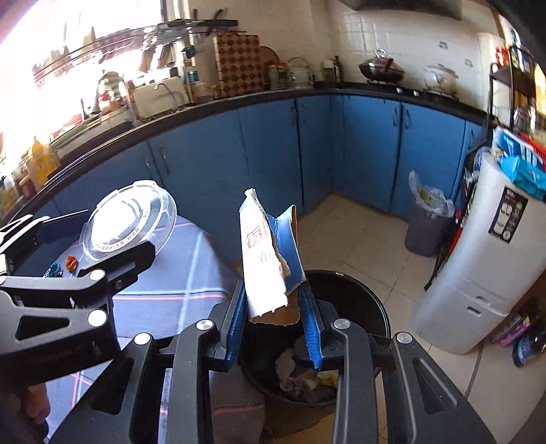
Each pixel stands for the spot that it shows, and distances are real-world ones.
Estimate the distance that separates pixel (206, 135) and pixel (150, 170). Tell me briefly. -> Somewhere around 24 cm.
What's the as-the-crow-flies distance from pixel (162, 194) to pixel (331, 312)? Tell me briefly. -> Around 13 cm, point to point.
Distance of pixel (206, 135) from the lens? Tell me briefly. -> Maybe 68 cm.
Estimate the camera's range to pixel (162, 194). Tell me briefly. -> Somewhere near 14 cm.
